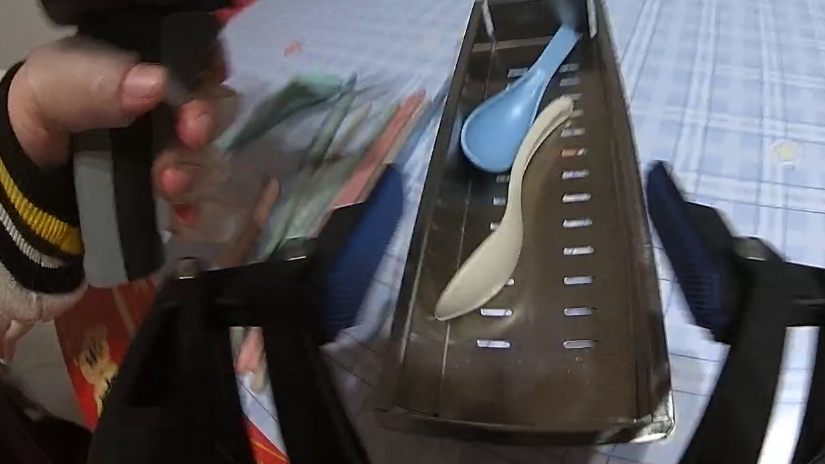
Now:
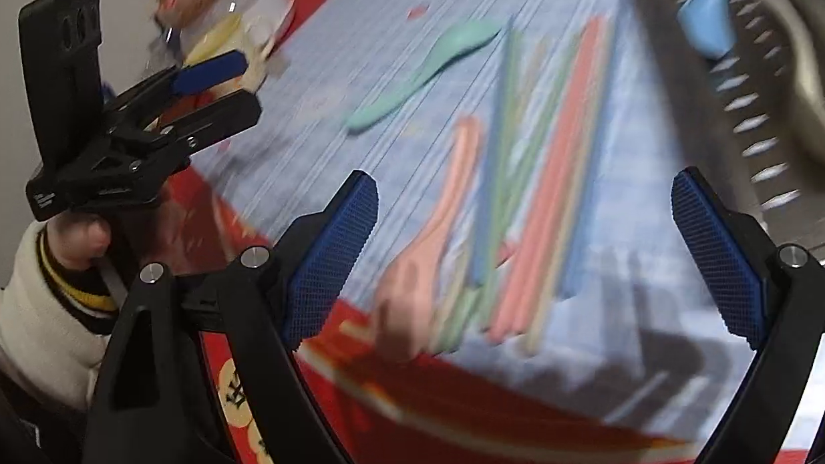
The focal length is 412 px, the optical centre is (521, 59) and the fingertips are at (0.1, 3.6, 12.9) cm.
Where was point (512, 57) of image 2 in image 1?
[338, 118]
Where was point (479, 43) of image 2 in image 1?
[322, 96]
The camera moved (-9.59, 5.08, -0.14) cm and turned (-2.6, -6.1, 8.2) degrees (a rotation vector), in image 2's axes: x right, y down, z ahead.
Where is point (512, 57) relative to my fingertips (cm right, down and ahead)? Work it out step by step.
Match in image 1: (338, 118)
Lens distortion: too large to triangulate
Depth ≈ 30.7 cm
Right of the camera = (x - centre x) * depth / focal length = (512 - 521) * 30.7 / 412 = -0.7 cm
Down from the camera = (y - centre y) * depth / focal length = (57 - 59) * 30.7 / 412 = -0.1 cm
Offset = (right, down, depth) - fingertips = (-0.7, -0.1, 30.7) - (0.1, 3.6, 12.9) = (-0.8, -3.7, 17.8) cm
Would closing now pinch that exact spot? no
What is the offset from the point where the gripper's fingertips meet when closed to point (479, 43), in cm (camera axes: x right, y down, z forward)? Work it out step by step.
Match in image 1: (322, 96)
Lens distortion: too large to triangulate
Depth ≈ 33.0 cm
Right of the camera = (x - centre x) * depth / focal length = (479 - 521) * 33.0 / 412 = -3.4 cm
Down from the camera = (y - centre y) * depth / focal length = (43 - 59) * 33.0 / 412 = -1.3 cm
Offset = (right, down, depth) - fingertips = (-3.4, -1.3, 33.0) - (0.1, 3.6, 12.9) = (-3.5, -4.9, 20.1) cm
Would closing now pinch that exact spot? no
